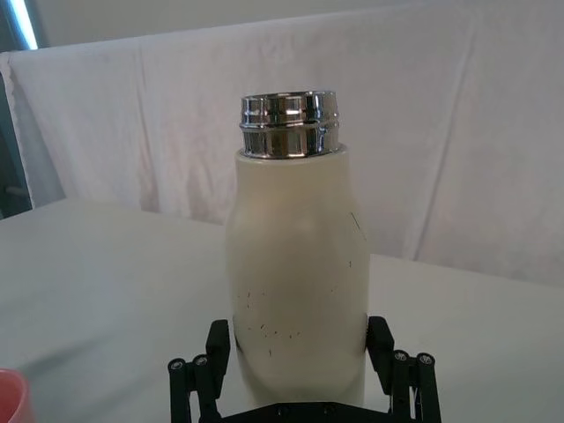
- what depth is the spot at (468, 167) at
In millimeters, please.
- 428 millimeters.
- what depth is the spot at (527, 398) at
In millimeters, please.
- 261 millimeters.
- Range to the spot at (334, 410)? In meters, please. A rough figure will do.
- 0.13 meters.
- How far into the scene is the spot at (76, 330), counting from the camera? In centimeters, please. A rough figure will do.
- 35 centimeters.
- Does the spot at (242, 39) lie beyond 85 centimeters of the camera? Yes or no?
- No.
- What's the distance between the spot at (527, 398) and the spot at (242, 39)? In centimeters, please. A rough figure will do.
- 54 centimeters.
